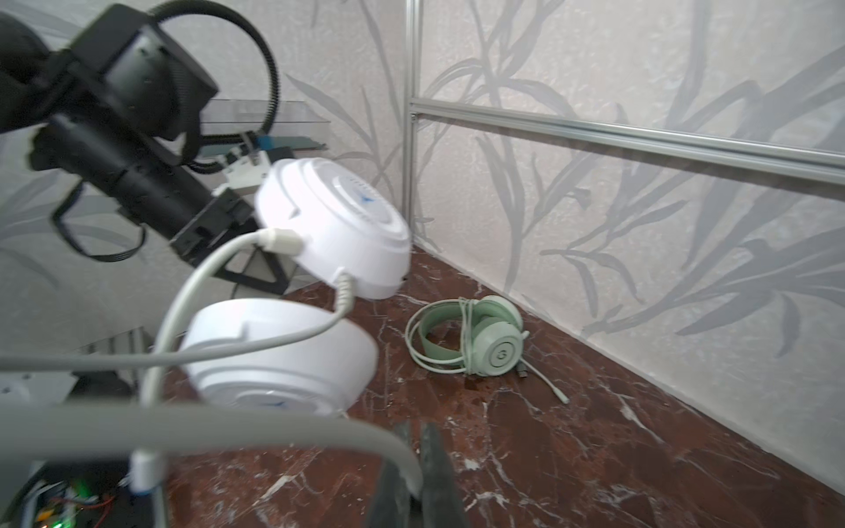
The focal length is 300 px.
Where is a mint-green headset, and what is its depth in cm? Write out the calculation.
Location: (494, 334)
Edges: (484, 375), (503, 297)
Size in pixels = √((503 − 484)² + (375 − 297)²) = 80 px
Real size ≈ 14.5 cm
Distance from the camera = focal length × real size ÷ size in pixels = 300 × 14.5 ÷ 80 = 54.4 cm
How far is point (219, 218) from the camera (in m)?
0.25
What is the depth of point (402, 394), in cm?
52.4
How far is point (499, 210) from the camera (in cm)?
75.1
